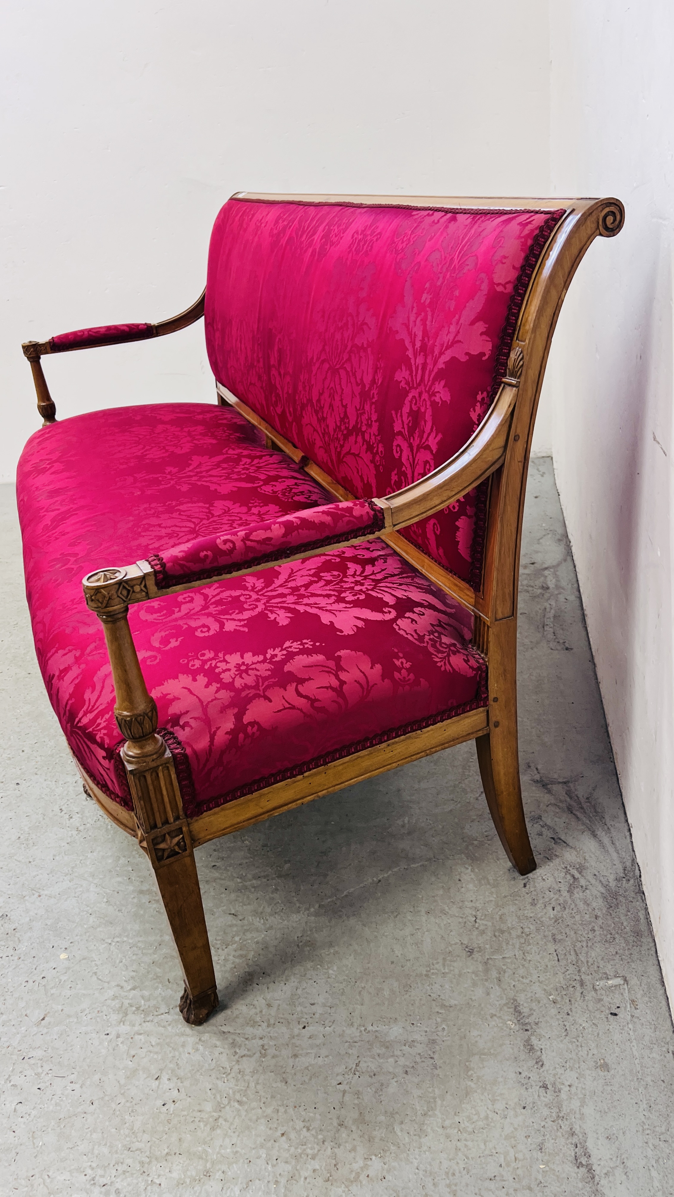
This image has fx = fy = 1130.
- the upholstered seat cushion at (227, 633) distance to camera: 1.68 m.
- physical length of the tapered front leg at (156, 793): 0.62 m.
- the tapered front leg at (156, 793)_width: 0.06 m.
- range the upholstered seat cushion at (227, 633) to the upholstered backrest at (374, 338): 0.55 m.
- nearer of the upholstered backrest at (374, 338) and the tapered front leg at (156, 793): The tapered front leg.
